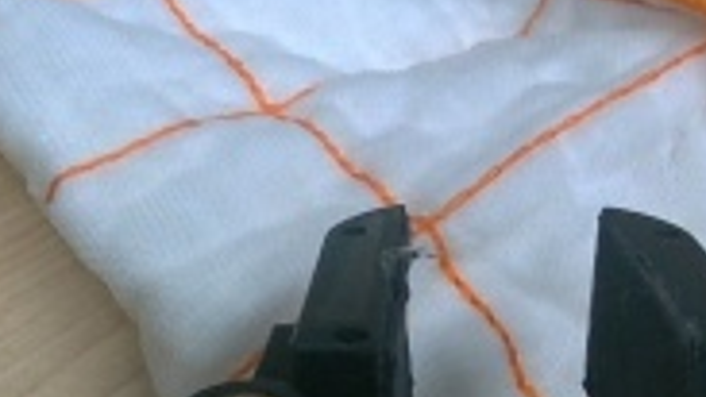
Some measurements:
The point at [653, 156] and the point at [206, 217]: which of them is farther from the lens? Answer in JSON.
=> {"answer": "point at [653, 156]"}
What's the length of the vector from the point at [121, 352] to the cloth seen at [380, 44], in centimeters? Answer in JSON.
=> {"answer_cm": 8.4}
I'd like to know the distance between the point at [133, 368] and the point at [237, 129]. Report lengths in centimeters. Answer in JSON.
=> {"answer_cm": 4.6}
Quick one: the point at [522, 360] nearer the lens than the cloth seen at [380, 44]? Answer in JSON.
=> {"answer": true}
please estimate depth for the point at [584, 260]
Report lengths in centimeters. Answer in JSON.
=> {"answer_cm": 15.1}
